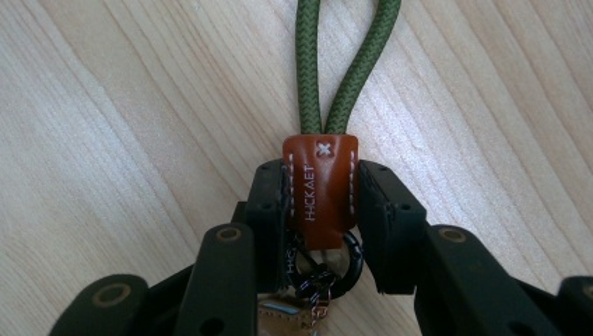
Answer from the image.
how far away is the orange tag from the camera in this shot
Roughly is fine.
85 millimetres.
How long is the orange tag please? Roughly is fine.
33 millimetres.
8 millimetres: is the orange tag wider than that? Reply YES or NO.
YES.
